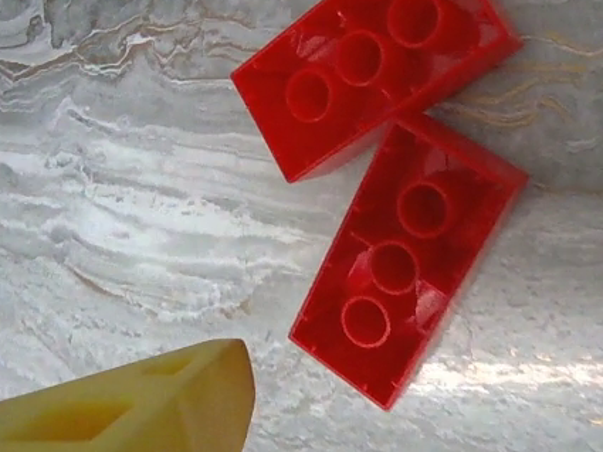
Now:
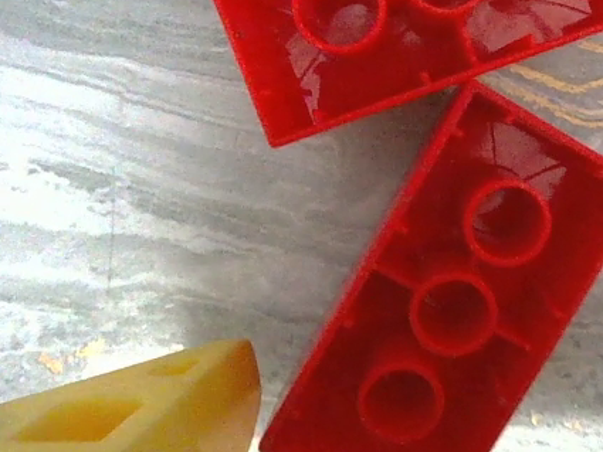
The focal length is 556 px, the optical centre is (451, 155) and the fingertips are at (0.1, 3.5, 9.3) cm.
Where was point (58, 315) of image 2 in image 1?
[226, 285]
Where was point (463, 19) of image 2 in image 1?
[378, 84]
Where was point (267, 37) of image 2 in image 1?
[283, 119]
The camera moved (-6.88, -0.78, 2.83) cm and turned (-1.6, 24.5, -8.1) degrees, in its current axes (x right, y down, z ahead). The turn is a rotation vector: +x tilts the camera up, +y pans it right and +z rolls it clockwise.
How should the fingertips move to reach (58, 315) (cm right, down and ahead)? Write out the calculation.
Match in image 1: (226, 285)
Lens distortion: small
Corrected for the turn = (226, 285) rotated by (1.6, -24.5, 8.1) degrees = (-156, 246)
Parallax in x = -156 − 58 = -214 px
Pixels from centre = -156 − 451 = -607 px
Depth = (focal length × move right − pixels from centre × move ahead) ÷ parallax = (556 × (-6.88) − (-607) × 2.83) ÷ (-214) = (-3825.28 − (-1717.81)) ÷ (-214) = -2107.47 ÷ (-214) = 9.8 cm
Right of the camera = (x − centre x) × depth ÷ focal length = (58 − 451) × 9.8 ÷ 556 = -6.9 cm
Down from the camera = (y − centre y) × depth ÷ focal length = (315 − 155) × 9.8 ÷ 556 = 2.8 cm
Offset = (right, down, depth) − fingertips = (-6.9, 2.8, 9.8) − (0.1, 3.5, 9.3) = (-7.0, -0.7, 0.5) cm
Would the fingertips close on that exact spot? no
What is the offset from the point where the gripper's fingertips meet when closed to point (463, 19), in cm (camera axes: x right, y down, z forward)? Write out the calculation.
Match in image 1: (378, 84)
Lens distortion: small
Corrected for the turn = (378, 84) rotated by (1.6, -24.5, 8.1) degrees = (119, 25)
Parallax in x = 119 − 463 = -344 px
Pixels from centre = 119 − 451 = -332 px
Depth = (focal length × move right − pixels from centre × move ahead) ÷ parallax = (556 × (-6.88) − (-332) × 2.83) ÷ (-344) = (-3825.28 − (-939.56)) ÷ (-344) = -2885.72 ÷ (-344) = 8.4 cm
Right of the camera = (x − centre x) × depth ÷ focal length = (463 − 451) × 8.4 ÷ 556 = 0.2 cm
Down from the camera = (y − centre y) × depth ÷ focal length = (19 − 155) × 8.4 ÷ 556 = -2.1 cm
Offset = (right, down, depth) − fingertips = (0.2, -2.1, 8.4) − (0.1, 3.5, 9.3) = (0.1, -5.6, -0.9) cm
Would the fingertips close on that exact spot? no
